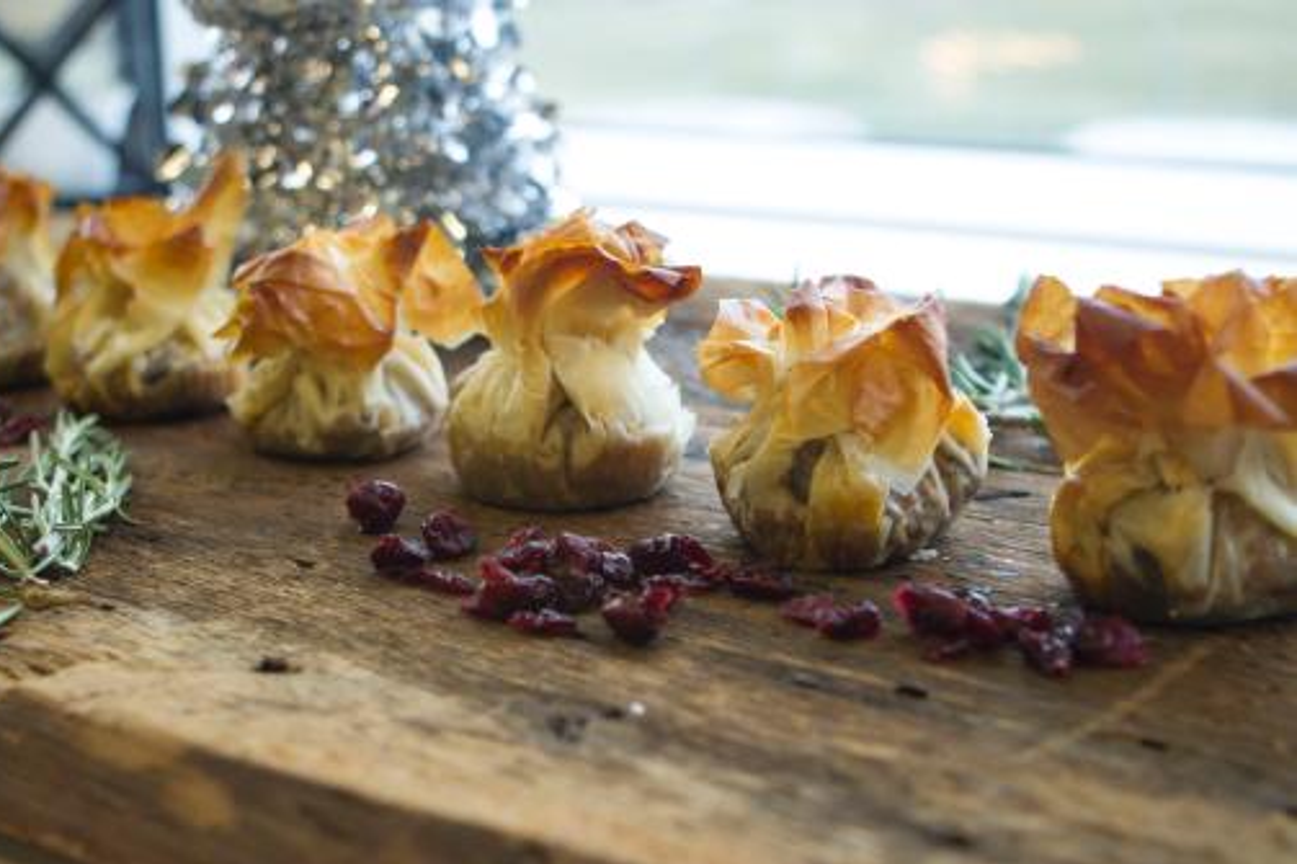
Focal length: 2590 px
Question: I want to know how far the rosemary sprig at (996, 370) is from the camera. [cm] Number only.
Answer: 63.9

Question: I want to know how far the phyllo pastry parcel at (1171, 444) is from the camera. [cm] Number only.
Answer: 48.5

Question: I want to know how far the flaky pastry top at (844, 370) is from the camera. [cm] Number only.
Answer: 51.4

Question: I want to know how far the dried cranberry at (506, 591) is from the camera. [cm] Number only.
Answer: 50.0

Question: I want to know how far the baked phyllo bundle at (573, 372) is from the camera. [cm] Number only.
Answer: 56.1

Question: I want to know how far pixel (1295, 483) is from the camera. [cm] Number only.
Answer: 48.9

